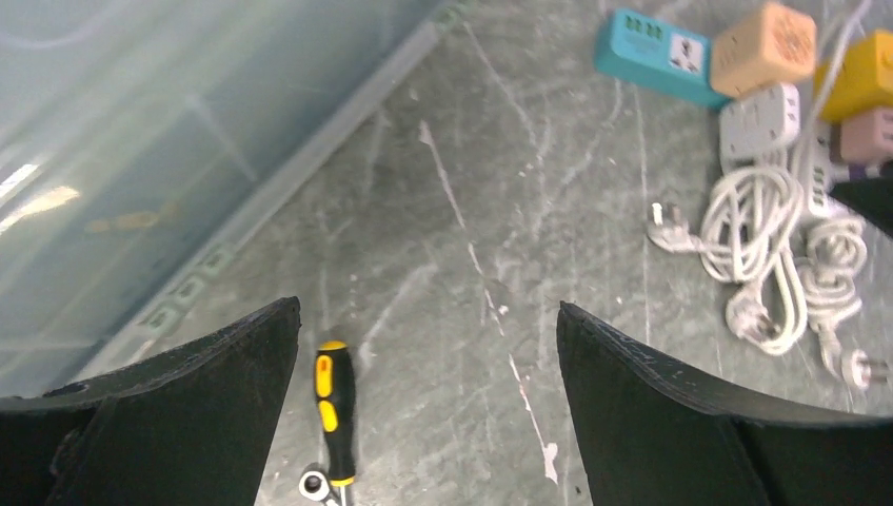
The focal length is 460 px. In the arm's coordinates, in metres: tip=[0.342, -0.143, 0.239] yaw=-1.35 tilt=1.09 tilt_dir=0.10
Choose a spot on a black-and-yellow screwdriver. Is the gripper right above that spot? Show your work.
Black-and-yellow screwdriver: at (333, 371)
Spot straight below the gripper: (374, 327)
Gap right in the image ≈ -0.031 m
Gap up in the image ≈ -0.032 m
Image right, in the arm's axes = (cos(yaw), sin(yaw)) = (cos(-1.35), sin(-1.35)) = (0.219, -0.976)
Image up, in the arm's axes = (-sin(yaw), cos(yaw)) = (0.976, 0.219)
Move = gap right · image right + gap up · image up = -0.031 · (0.219, -0.976) + (-0.032) · (0.976, 0.219) = (-0.038, 0.023) m
New position = tip + move = (0.342, -0.143) + (-0.038, 0.023) = (0.304, -0.120) m
Length of the move = √((-0.038)² + 0.023²) = 0.044 m
Lined up (within 0.02 m)? 0.044 ≥ 0.02, so no
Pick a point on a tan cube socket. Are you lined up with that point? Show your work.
Tan cube socket: at (763, 50)
Spot straight below the gripper: (374, 327)
Gap right in the image ≈ 0.300 m
Gap up in the image ≈ 0.226 m
Image right, in the arm's axes = (cos(yaw), sin(yaw)) = (cos(-1.35), sin(-1.35)) = (0.219, -0.976)
Image up, in the arm's axes = (-sin(yaw), cos(yaw)) = (0.976, 0.219)
Move = gap right · image right + gap up · image up = 0.300 · (0.219, -0.976) + 0.226 · (0.976, 0.219) = (0.286, -0.243) m
New position = tip + move = (0.342, -0.143) + (0.286, -0.243) = (0.628, -0.386) m
Length of the move = √(0.286² + (-0.243)²) = 0.375 m
Lined up (within 0.02 m)? 0.375 ≥ 0.02, so no
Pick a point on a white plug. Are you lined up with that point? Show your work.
White plug: at (760, 118)
Spot straight below the gripper: (374, 327)
Gap right in the image ≈ 0.323 m
Gap up in the image ≈ 0.184 m
Image right, in the arm's axes = (cos(yaw), sin(yaw)) = (cos(-1.35), sin(-1.35)) = (0.219, -0.976)
Image up, in the arm's axes = (-sin(yaw), cos(yaw)) = (0.976, 0.219)
Move = gap right · image right + gap up · image up = 0.323 · (0.219, -0.976) + 0.184 · (0.976, 0.219) = (0.250, -0.275) m
New position = tip + move = (0.342, -0.143) + (0.250, -0.275) = (0.592, -0.418) m
Length of the move = √(0.250² + (-0.275)²) = 0.372 m
Lined up (within 0.02 m)? 0.372 ≥ 0.02, so no
